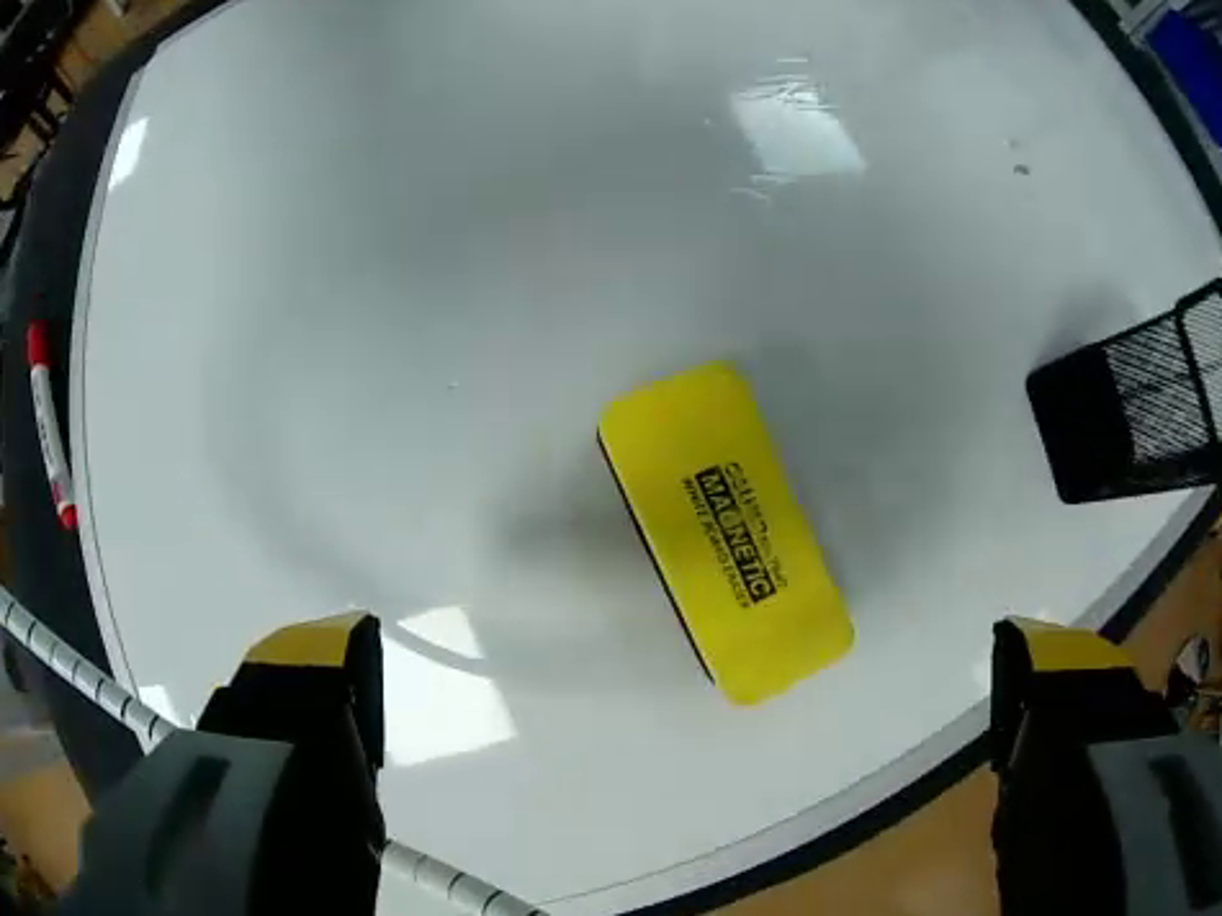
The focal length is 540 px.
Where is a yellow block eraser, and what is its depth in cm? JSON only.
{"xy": [729, 536], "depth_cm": 16.4}
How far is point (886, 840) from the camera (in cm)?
17.7
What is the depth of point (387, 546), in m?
0.168
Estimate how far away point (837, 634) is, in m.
0.161
